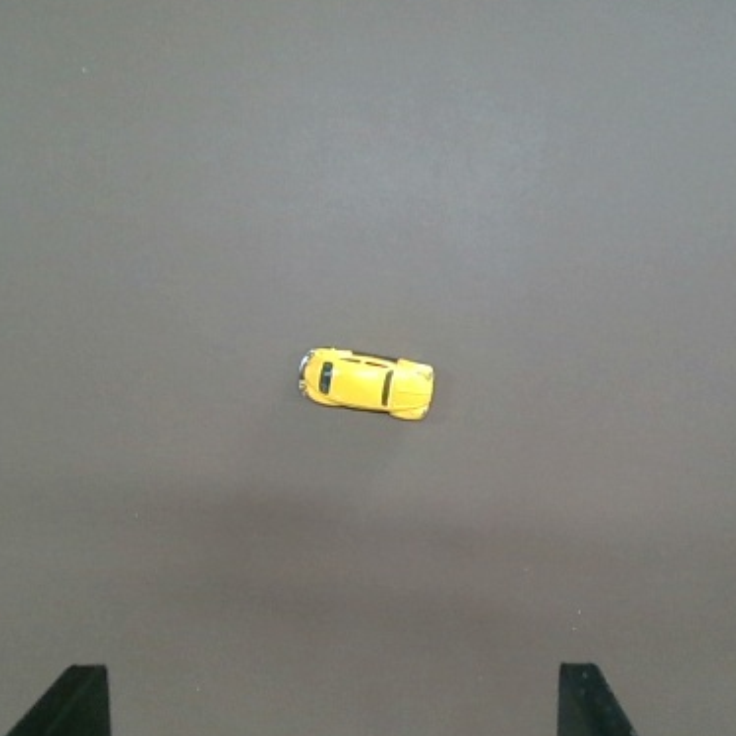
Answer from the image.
The end-effector-frame vertical offset from the gripper line to the yellow beetle car comes out to 1.2 inches up.
The side-to-side move that centers the gripper on the yellow beetle car is 1.1 inches left.
